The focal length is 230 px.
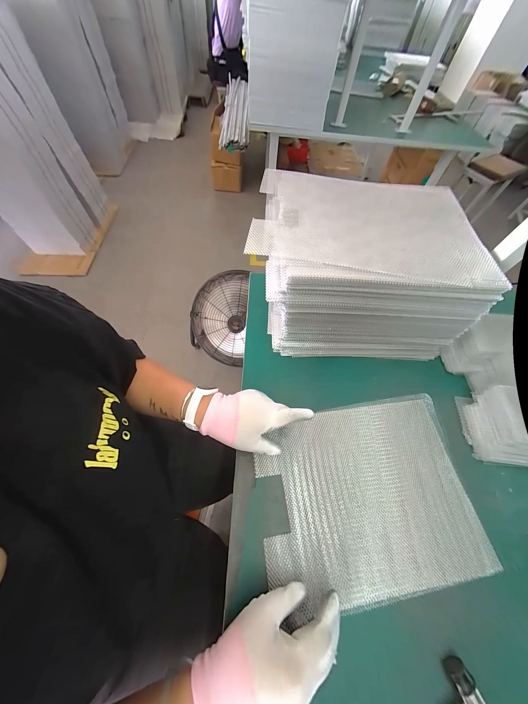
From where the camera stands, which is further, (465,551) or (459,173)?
(459,173)

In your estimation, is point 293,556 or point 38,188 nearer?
point 293,556

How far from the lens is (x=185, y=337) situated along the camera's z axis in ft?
7.533

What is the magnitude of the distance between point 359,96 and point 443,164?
665 millimetres

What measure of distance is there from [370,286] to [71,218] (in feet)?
6.363

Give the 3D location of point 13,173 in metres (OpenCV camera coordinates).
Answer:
(-1.364, -0.970, 1.250)

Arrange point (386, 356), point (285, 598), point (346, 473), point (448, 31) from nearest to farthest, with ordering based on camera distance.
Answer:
point (285, 598) < point (346, 473) < point (386, 356) < point (448, 31)

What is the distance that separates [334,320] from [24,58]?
208.3 centimetres

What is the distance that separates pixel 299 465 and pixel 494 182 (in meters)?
2.127

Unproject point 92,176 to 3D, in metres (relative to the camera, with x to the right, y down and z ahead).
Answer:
(-1.203, -1.232, 1.607)

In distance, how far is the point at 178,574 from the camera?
375mm

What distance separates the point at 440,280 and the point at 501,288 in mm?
96

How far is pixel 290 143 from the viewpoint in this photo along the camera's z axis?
214.1 cm

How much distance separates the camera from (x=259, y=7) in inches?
29.84

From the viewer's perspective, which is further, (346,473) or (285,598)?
(346,473)

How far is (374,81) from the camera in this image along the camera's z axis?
4.691 ft

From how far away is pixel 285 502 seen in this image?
0.352 m

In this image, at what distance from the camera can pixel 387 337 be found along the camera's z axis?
0.437 m

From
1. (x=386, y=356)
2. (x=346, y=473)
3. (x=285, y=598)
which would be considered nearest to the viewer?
(x=285, y=598)

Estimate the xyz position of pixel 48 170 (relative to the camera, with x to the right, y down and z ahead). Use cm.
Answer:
(-123.4, -103.9, 131.4)

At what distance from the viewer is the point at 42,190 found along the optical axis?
1316 mm

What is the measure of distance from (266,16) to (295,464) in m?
1.389

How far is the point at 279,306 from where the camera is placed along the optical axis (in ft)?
1.211
